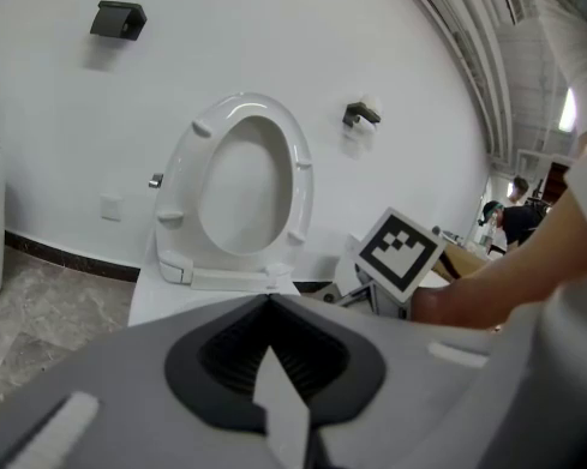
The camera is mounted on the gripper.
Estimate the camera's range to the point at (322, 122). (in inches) Around 29 in.
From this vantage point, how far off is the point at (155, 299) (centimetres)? Maybe 27 cm.
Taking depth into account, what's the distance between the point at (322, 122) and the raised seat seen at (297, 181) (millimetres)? Straight line: 516 mm.
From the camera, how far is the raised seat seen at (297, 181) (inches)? Approximately 17 in.
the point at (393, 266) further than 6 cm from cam Yep.
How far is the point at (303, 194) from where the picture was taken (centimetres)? 45 cm or so.
